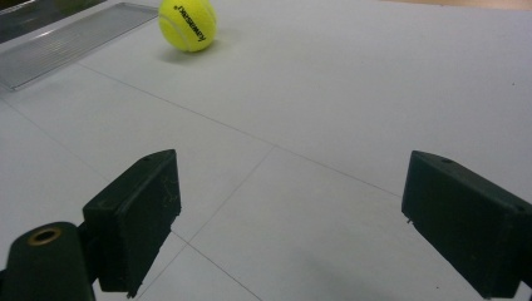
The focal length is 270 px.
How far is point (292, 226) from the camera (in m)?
0.164
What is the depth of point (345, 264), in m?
0.145
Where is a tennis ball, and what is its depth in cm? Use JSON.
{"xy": [187, 15], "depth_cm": 29.8}
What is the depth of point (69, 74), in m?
0.344
